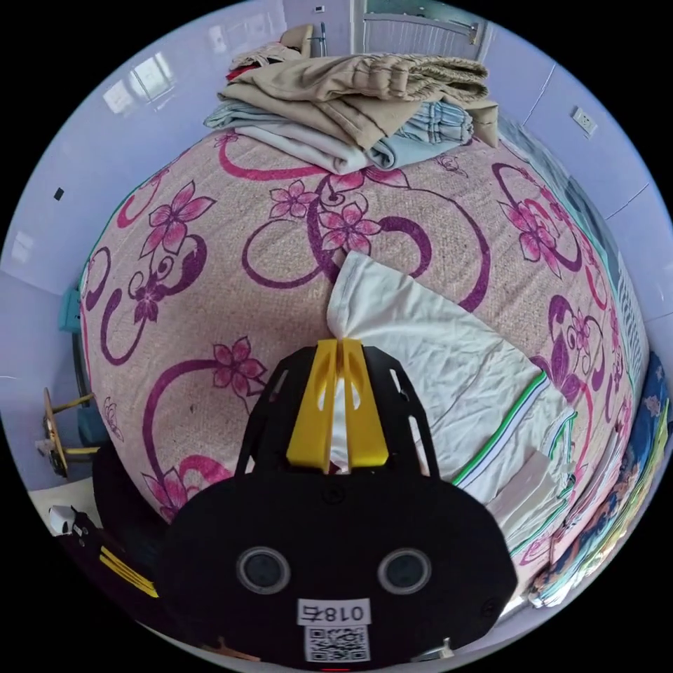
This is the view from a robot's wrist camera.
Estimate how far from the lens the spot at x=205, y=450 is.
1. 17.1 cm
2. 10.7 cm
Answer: 1
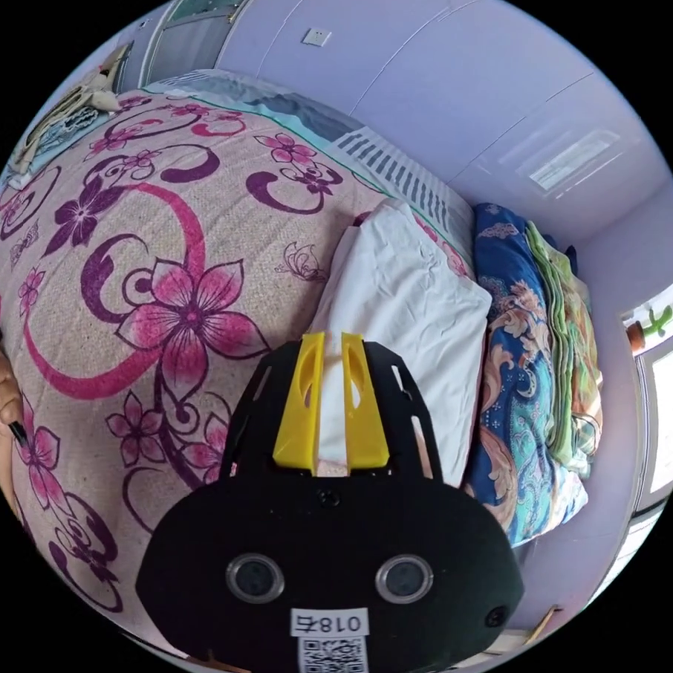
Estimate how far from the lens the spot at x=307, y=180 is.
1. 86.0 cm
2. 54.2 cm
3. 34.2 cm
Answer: 3
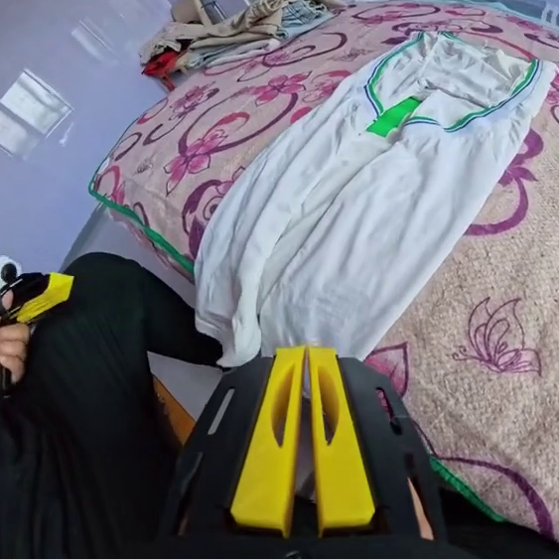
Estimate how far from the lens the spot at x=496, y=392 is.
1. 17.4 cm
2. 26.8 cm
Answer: 1
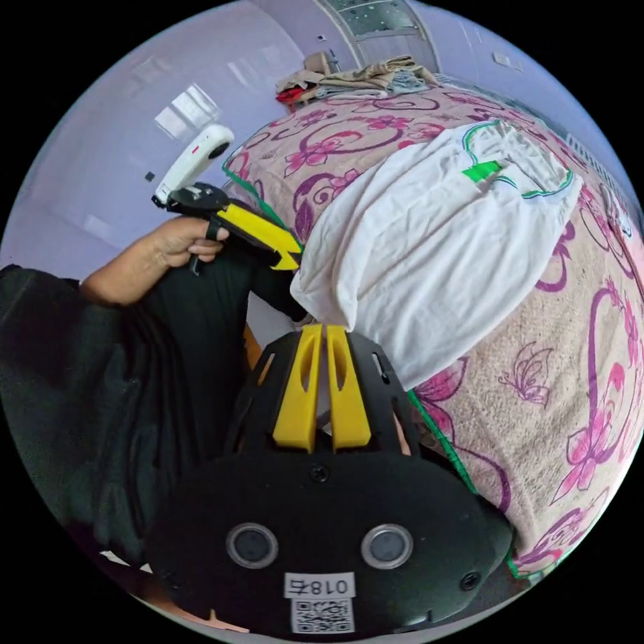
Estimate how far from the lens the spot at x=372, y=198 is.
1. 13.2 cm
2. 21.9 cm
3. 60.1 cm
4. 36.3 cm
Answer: 2
